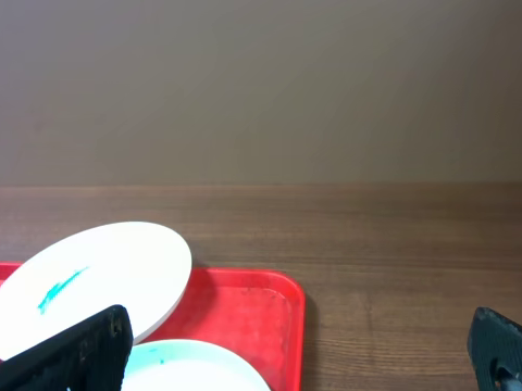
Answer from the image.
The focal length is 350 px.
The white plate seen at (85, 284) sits 367 millimeters from the gripper's fingertips.
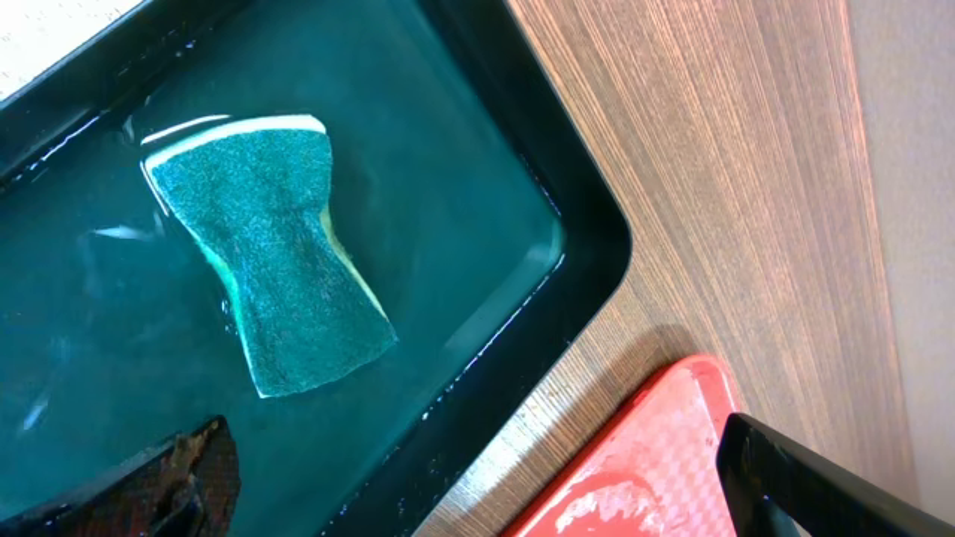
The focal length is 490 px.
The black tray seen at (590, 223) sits 160 millimeters from the gripper's fingertips.
